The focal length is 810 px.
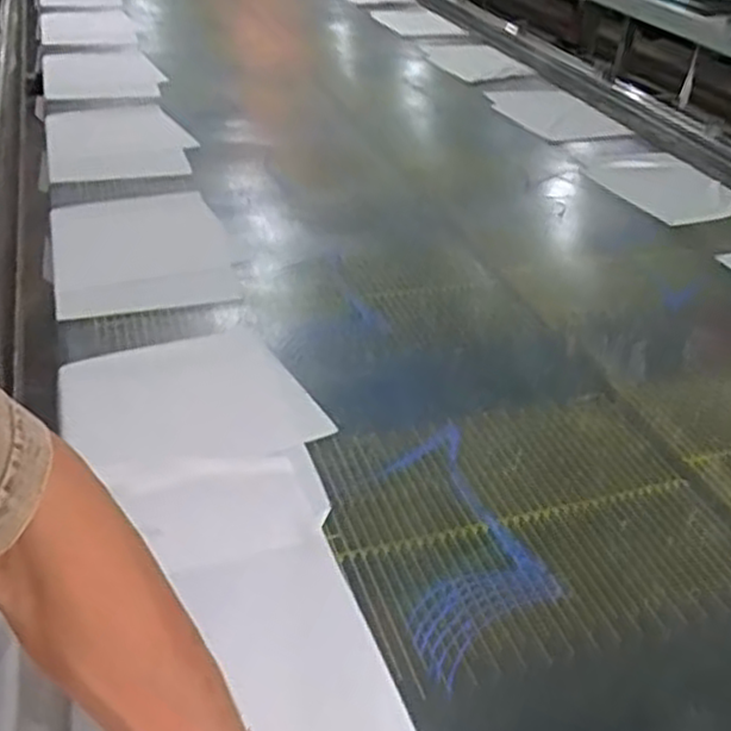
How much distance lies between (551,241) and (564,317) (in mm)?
217

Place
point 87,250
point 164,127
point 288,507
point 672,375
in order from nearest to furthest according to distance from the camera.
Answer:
1. point 288,507
2. point 672,375
3. point 87,250
4. point 164,127

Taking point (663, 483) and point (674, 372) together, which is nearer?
point (663, 483)

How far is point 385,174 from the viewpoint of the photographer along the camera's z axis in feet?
4.23

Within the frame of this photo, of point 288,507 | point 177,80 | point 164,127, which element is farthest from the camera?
point 177,80

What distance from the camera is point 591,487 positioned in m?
0.73

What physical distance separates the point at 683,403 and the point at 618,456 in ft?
0.43

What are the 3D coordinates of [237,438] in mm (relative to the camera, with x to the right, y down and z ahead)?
(-117, 67, 747)

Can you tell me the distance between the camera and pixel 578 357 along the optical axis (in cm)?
92.1

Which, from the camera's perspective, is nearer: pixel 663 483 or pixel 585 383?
pixel 663 483

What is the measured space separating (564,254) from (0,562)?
92.7cm

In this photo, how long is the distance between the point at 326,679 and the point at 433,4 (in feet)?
6.50

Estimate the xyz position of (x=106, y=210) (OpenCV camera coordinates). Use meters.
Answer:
(-0.346, -0.208, 1.090)

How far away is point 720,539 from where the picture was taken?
26.86 inches

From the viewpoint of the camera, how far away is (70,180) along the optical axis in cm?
118.0

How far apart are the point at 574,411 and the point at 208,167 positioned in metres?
0.70

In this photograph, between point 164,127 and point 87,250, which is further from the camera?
point 164,127

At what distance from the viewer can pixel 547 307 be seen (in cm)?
101.1

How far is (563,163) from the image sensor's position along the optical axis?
1.35 metres

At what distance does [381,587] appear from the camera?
624mm

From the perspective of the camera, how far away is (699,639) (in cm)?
59.9

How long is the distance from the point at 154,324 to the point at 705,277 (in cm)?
71.3

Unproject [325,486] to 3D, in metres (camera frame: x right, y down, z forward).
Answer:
(-0.035, 0.106, 0.708)
